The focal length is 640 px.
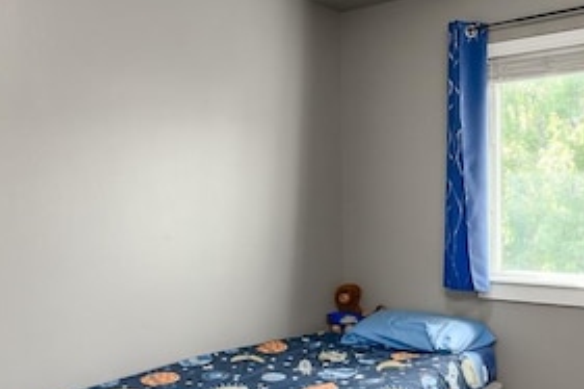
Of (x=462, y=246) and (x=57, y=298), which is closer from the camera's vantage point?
(x=57, y=298)

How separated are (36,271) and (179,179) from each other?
2.41 feet

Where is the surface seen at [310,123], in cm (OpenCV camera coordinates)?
(13, -41, 373)

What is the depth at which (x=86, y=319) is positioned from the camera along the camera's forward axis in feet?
9.12

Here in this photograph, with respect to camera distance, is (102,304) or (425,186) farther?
(425,186)

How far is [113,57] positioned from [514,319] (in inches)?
86.8

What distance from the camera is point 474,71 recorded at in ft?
10.4

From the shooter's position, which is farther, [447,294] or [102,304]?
[447,294]

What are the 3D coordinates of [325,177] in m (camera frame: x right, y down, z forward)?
(0.21, -0.10, 3.81)

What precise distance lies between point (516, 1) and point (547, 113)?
1.92ft

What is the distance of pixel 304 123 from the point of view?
12.1 feet

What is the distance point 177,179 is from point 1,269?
2.72ft

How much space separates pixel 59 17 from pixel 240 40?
918 mm

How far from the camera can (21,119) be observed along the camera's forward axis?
261 centimetres

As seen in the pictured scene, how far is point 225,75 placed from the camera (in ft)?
10.8

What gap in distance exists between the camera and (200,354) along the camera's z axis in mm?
3167

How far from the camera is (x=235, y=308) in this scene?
3342 mm

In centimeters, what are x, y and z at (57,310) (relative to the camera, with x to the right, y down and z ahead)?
(-88, 45, 270)

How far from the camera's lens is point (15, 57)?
2.60m

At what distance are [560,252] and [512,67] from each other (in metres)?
0.96

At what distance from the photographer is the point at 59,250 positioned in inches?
106
